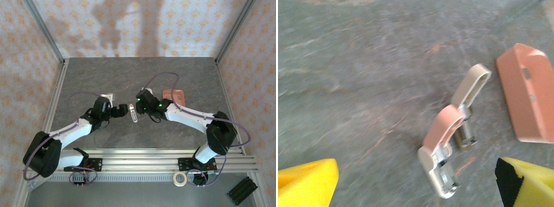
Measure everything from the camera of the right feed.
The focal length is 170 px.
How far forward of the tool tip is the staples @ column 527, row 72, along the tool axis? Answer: About 308 mm
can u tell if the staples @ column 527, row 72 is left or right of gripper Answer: Right
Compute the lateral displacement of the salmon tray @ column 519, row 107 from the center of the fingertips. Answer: Right 176 mm
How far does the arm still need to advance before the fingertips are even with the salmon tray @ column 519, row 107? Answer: About 189 mm
